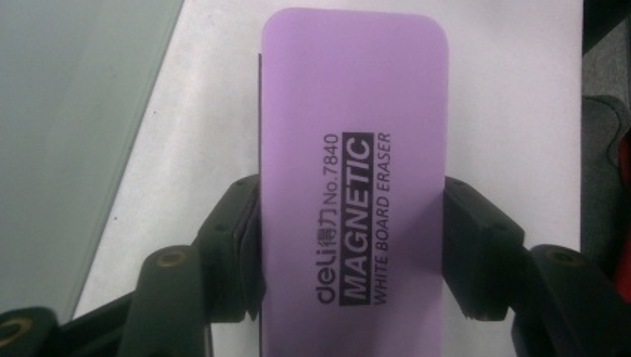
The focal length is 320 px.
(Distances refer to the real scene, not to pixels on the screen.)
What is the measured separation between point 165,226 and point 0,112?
0.068 m

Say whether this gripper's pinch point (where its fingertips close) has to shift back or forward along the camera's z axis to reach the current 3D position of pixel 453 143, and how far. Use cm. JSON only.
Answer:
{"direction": "forward", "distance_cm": 2.7}

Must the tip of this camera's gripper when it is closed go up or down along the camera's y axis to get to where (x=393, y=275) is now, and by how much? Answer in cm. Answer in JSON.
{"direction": "down", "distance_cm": 1.8}

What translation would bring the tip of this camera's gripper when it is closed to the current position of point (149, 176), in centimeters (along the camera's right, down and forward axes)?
(-7.3, -0.8, 1.0)

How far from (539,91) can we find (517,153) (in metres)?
0.035

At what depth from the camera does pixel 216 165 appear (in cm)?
12.7

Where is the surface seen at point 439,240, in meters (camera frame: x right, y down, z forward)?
(0.033, 0.016, 0.086)

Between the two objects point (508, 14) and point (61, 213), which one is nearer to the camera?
point (61, 213)

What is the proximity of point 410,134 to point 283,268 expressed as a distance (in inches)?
1.87

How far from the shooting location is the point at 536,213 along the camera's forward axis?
13.8cm

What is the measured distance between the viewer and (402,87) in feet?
0.274

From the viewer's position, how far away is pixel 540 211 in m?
0.138

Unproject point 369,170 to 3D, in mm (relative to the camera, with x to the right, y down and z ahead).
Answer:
(14, -2, 83)

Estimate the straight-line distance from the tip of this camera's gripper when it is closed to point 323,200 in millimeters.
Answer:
32

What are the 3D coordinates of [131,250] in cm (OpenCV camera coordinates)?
(-6.7, 2.6, 11.7)

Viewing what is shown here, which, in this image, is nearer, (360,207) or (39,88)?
(360,207)

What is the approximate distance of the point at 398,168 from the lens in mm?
84

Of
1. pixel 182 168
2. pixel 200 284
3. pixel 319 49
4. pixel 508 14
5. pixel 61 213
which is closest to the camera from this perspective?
pixel 200 284

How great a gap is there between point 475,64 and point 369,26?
0.093 meters

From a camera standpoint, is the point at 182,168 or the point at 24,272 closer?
the point at 24,272

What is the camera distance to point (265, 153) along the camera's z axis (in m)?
0.082

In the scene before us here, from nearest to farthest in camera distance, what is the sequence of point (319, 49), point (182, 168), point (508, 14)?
point (319, 49) → point (182, 168) → point (508, 14)

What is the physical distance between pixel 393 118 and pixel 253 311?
0.060 metres

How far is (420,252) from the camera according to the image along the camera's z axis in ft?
0.281

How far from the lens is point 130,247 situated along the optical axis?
0.117m

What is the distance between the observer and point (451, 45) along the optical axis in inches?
5.96

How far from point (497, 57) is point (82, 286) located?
0.650 ft
